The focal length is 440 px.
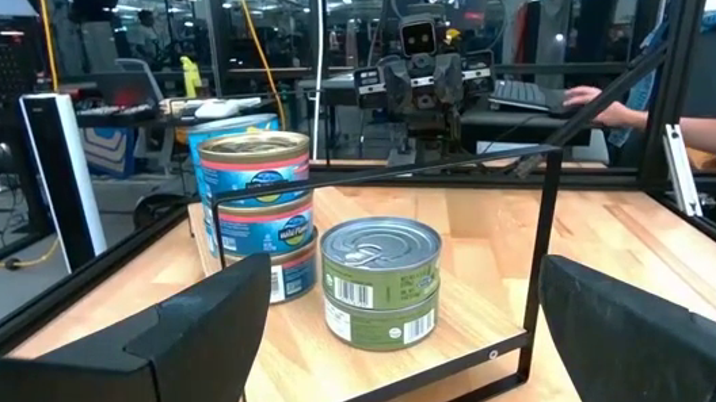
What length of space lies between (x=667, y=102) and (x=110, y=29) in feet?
13.644

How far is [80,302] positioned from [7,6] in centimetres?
395.2

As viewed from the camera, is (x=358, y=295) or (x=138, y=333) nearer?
(x=138, y=333)

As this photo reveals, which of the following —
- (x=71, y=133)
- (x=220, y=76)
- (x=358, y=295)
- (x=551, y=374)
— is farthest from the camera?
(x=220, y=76)

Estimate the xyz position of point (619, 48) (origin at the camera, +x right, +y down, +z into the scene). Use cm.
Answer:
(201.1, -118.1, 329.9)

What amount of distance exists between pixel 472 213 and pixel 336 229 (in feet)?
1.175

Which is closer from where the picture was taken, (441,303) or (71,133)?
(441,303)

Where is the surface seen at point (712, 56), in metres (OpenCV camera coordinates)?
(0.959, -0.393, 1.149)

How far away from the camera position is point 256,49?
3.461 metres

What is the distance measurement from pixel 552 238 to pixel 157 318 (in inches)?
21.91

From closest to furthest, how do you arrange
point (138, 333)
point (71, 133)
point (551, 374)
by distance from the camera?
point (138, 333) < point (551, 374) < point (71, 133)

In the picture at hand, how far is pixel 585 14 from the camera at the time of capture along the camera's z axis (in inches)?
127.08

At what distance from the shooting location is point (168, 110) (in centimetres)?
221.8

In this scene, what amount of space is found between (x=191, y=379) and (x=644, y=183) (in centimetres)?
80.2

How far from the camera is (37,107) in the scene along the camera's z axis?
5.718 ft

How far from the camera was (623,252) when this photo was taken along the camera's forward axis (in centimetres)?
50.8

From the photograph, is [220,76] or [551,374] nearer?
[551,374]

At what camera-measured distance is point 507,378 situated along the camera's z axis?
32.6cm

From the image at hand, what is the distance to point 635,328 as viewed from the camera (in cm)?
7.4

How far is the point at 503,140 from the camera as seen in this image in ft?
3.297

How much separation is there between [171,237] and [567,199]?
0.586 m

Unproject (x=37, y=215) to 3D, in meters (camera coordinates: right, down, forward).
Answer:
(-1.910, 0.088, 2.642)

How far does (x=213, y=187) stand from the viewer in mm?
330
